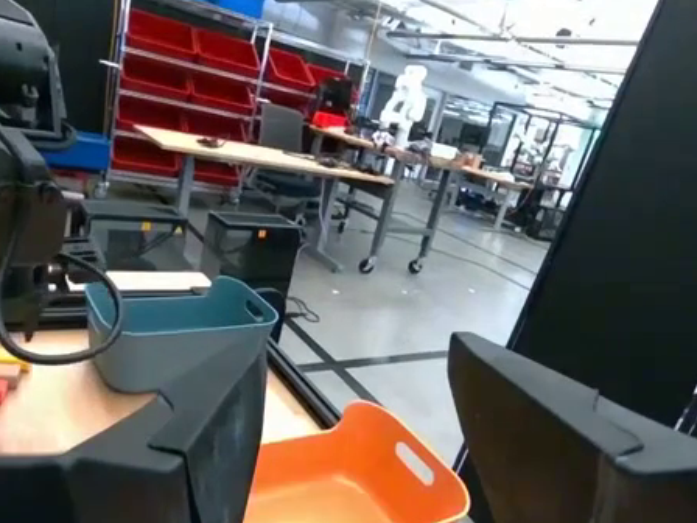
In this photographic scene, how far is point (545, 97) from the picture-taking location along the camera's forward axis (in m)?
5.718

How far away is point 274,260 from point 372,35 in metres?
3.477

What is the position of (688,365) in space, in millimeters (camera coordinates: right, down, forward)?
(721, 221, 1121)

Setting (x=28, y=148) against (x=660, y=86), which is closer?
(x=28, y=148)

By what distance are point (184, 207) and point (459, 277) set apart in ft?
8.087

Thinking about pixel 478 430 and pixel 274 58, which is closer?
pixel 478 430

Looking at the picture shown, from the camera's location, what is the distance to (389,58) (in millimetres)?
5462

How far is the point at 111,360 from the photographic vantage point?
489 mm

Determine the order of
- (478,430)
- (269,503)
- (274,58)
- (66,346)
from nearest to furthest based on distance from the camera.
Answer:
(478,430) → (269,503) → (66,346) → (274,58)

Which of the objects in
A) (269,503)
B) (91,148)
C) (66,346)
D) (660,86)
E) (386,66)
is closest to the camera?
(269,503)

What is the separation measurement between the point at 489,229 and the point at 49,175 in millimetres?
6235

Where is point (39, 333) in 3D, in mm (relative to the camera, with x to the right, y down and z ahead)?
(-362, 85, 559)

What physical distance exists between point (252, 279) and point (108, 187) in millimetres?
1818

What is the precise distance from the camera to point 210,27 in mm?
3890

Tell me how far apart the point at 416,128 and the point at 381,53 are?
1.896 meters

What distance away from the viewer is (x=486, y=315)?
147.68 inches

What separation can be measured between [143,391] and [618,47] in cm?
608.9

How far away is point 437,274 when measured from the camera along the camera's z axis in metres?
4.457

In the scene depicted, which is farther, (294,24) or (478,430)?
(294,24)

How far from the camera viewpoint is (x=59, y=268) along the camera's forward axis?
16.10 inches

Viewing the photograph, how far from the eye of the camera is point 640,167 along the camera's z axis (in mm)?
1266

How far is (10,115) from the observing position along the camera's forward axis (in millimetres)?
330

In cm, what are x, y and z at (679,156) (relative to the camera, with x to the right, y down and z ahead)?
(73.8, -23.5, 118.2)
